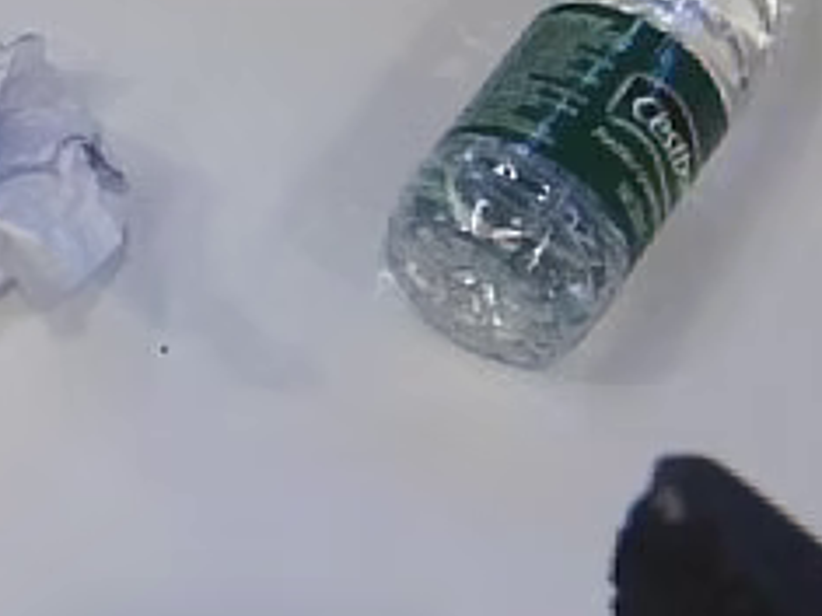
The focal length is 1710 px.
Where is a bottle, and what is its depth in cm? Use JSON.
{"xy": [564, 166], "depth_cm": 42.5}
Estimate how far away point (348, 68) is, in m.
0.529
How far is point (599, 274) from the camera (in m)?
0.427
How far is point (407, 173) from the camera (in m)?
0.502
